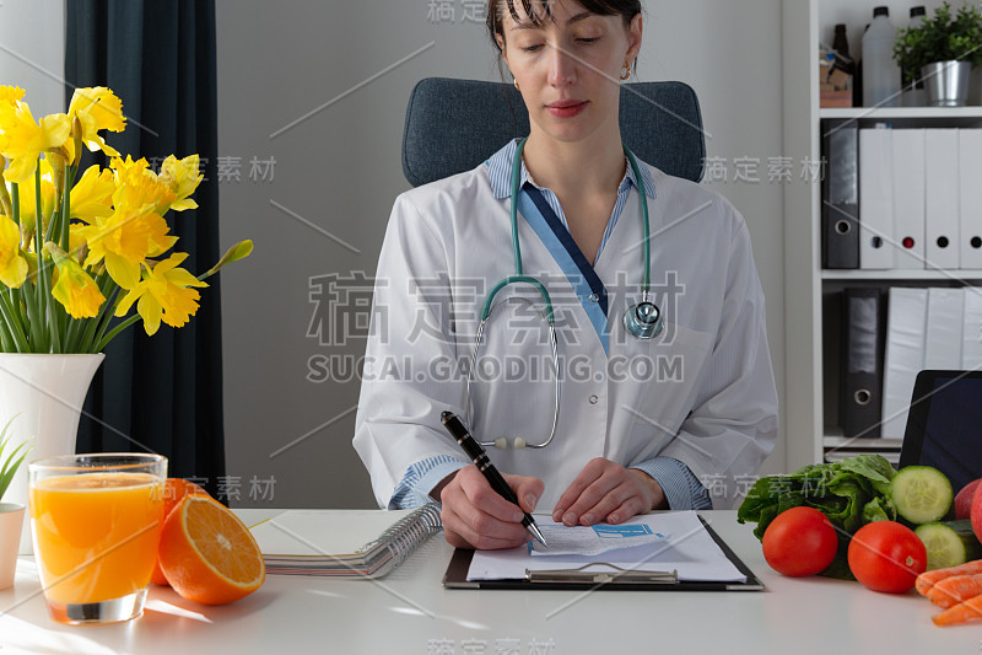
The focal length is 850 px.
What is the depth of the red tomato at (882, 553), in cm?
66.4
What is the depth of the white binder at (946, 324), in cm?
196.3
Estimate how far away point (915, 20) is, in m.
2.074
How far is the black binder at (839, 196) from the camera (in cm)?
200.0
